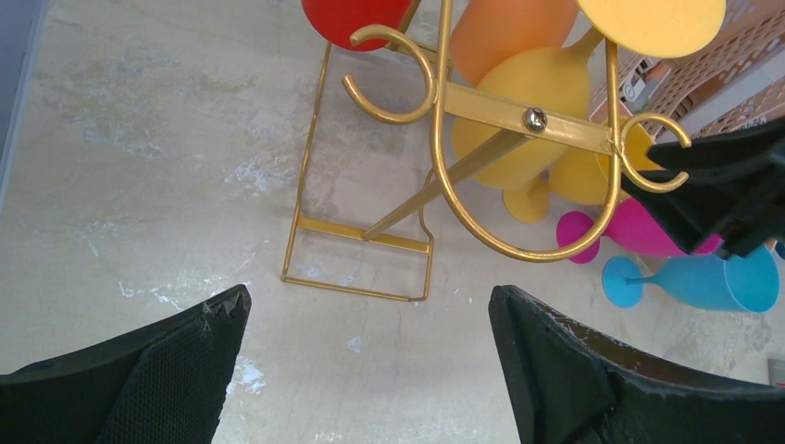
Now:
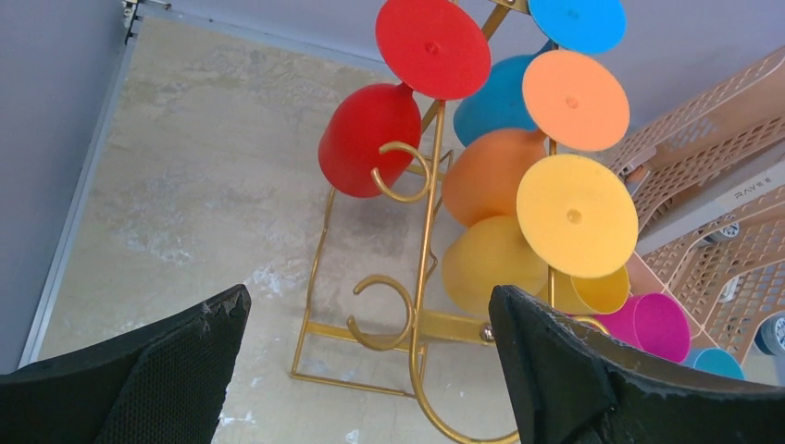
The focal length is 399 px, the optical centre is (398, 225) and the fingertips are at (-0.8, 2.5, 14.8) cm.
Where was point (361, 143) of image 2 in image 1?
out of view
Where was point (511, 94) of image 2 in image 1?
out of view
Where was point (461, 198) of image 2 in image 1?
[473, 46]
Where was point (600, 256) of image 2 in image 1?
[678, 33]
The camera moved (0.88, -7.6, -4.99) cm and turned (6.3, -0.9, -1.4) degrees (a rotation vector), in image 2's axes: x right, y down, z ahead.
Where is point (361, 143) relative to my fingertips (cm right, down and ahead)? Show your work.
Same point in image 1: out of view, so can't triangulate
Depth by eye ≈ 31.1 cm
Right of the camera = (x - centre x) * depth / focal length = (361 - 398) * 31.1 / 399 = -2.9 cm
Down from the camera = (y - centre y) * depth / focal length = (143 - 225) * 31.1 / 399 = -6.4 cm
Offset = (right, down, depth) - fingertips = (-2.9, -6.4, 31.1) - (-0.8, 2.5, 14.8) = (-2.1, -8.9, 16.3) cm
Between the fingers? no
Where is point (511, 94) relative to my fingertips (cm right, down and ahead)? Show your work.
Same point in image 1: out of view, so can't triangulate
Depth by eye ≈ 35.0 cm
Right of the camera = (x - centre x) * depth / focal length = (511 - 398) * 35.0 / 399 = 9.9 cm
Down from the camera = (y - centre y) * depth / focal length = (94 - 225) * 35.0 / 399 = -11.5 cm
Offset = (right, down, depth) - fingertips = (9.9, -11.5, 35.0) - (-0.8, 2.5, 14.8) = (10.7, -14.0, 20.2) cm
Between the fingers? no
